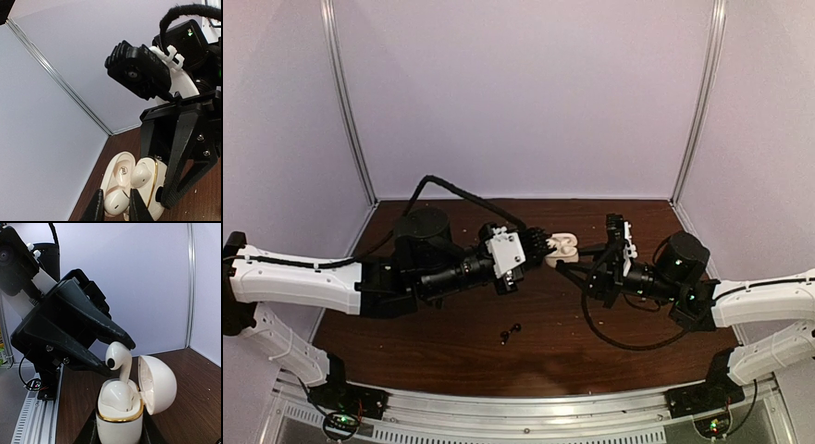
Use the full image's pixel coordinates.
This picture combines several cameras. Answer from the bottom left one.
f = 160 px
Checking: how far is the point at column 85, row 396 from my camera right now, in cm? 50.1 centimetres
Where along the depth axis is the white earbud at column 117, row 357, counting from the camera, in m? 0.087 metres
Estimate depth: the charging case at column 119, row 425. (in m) 0.055 metres
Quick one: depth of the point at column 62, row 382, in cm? 58.4 centimetres
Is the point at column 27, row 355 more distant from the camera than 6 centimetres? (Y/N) Y
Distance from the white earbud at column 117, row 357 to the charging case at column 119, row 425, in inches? 1.6 inches
